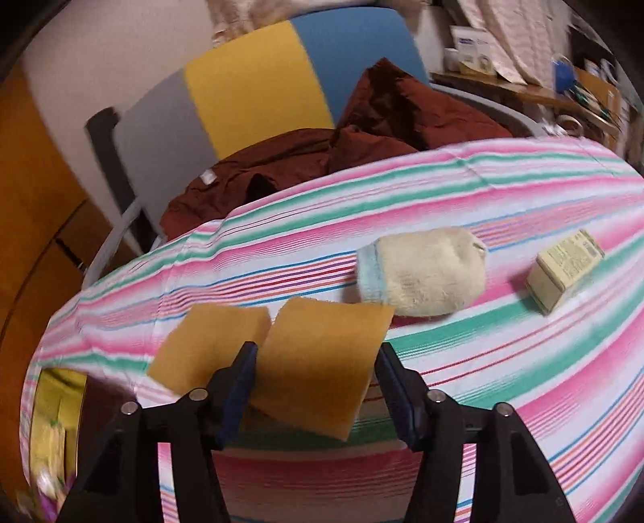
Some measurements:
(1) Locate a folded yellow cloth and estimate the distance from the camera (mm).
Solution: <318, 361>, 98 mm
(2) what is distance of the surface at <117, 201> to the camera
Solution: around 779 mm
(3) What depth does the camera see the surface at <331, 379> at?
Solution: around 93 mm
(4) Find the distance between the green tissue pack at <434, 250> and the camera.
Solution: I don't see the green tissue pack anywhere in the frame.
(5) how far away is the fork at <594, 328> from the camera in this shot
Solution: I can't see the fork here.
